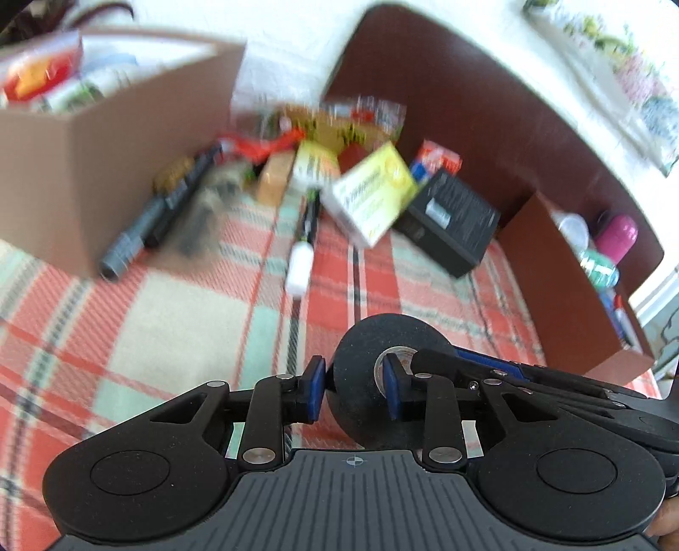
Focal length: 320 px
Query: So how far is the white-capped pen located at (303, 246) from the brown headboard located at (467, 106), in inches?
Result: ~12.1 inches
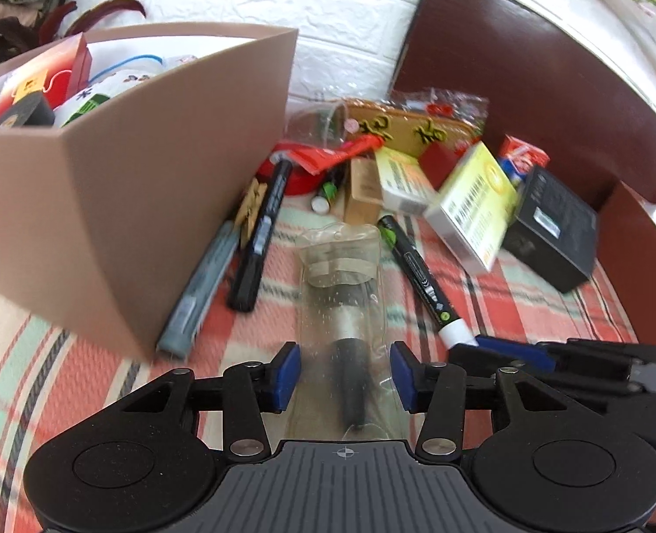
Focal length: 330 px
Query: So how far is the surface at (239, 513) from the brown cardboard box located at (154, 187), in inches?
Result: ~4.1 inches
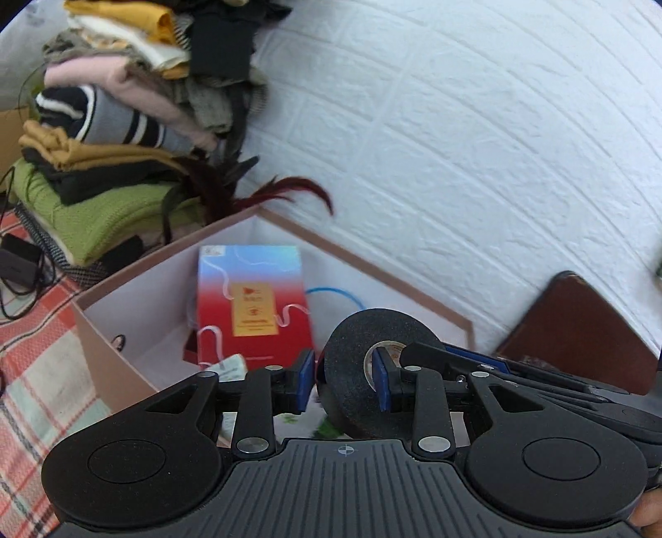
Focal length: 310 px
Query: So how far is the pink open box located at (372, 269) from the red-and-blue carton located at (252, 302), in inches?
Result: ~5.9 inches
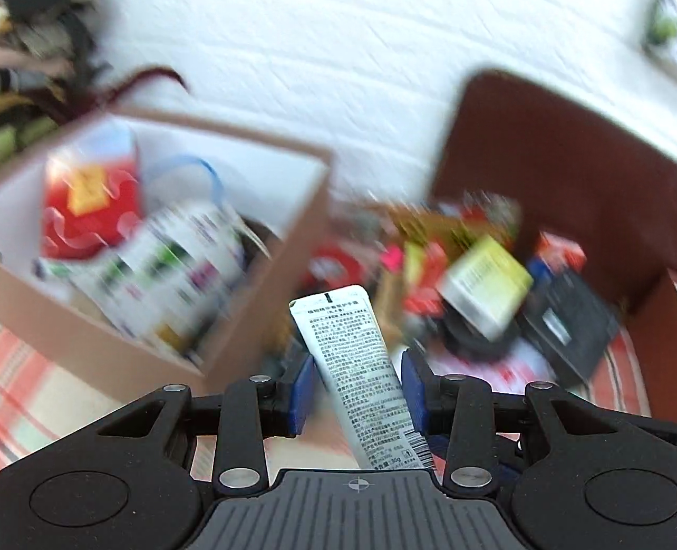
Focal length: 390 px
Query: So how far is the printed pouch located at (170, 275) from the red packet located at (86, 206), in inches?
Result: ~5.4 inches
